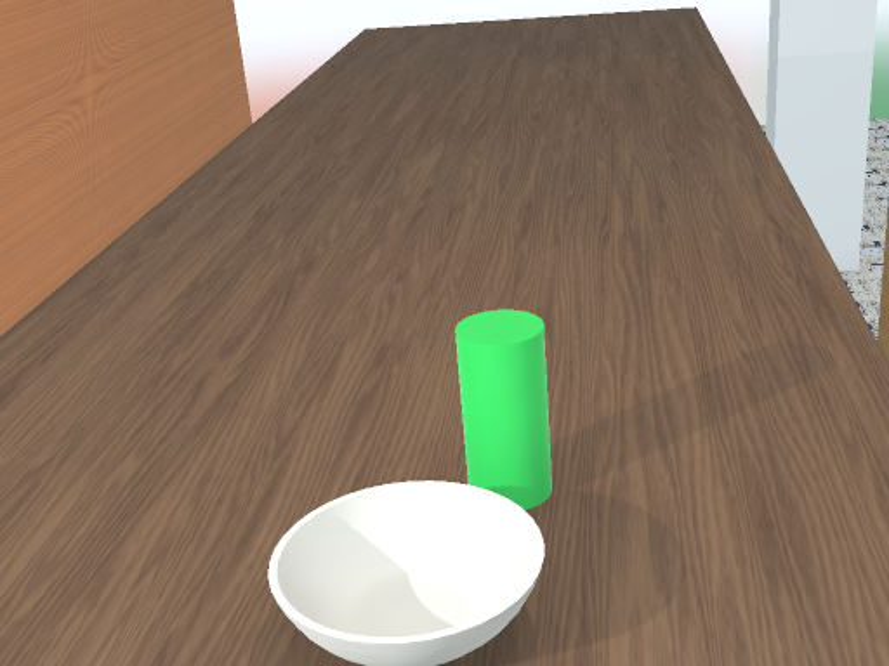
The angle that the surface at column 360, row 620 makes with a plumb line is 90 degrees.
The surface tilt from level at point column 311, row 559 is 59 degrees.
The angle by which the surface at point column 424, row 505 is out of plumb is 26 degrees.
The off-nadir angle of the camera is 67 degrees.
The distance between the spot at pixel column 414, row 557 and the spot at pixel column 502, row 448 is 58 mm.
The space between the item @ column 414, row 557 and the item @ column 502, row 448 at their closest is 29 mm.
